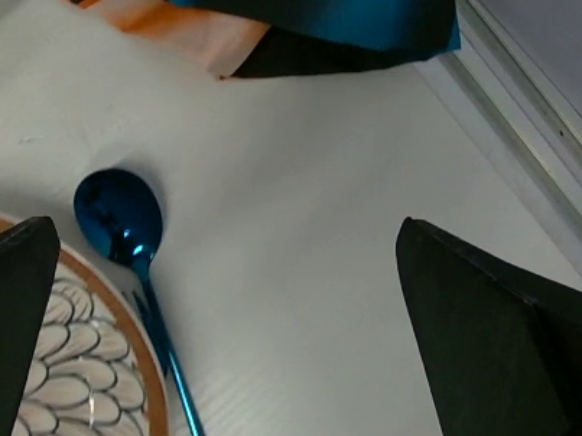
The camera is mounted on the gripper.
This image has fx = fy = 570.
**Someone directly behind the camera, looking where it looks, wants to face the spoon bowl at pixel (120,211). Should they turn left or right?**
Left

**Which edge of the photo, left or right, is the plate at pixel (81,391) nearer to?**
Left

